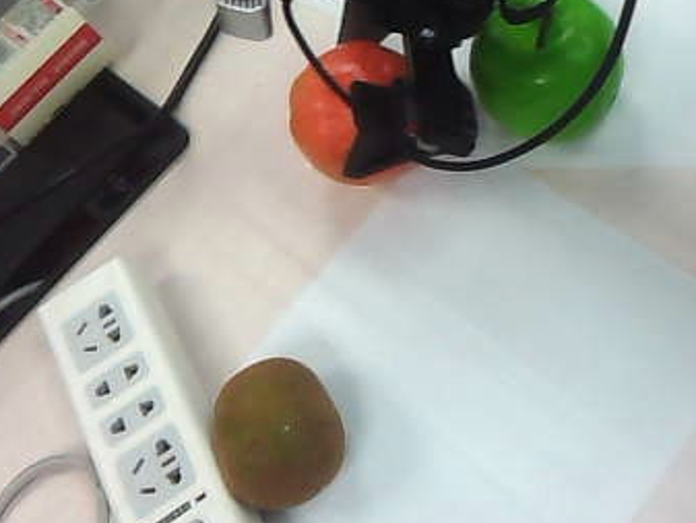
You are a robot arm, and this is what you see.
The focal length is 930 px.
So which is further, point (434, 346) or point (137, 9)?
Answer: point (137, 9)
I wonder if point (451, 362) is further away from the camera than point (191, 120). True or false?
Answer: false
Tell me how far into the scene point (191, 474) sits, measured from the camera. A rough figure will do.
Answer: roughly 47 cm
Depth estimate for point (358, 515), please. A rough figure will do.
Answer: roughly 47 cm
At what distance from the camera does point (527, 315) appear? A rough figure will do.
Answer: roughly 48 cm
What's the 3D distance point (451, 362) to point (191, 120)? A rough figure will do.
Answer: roughly 24 cm
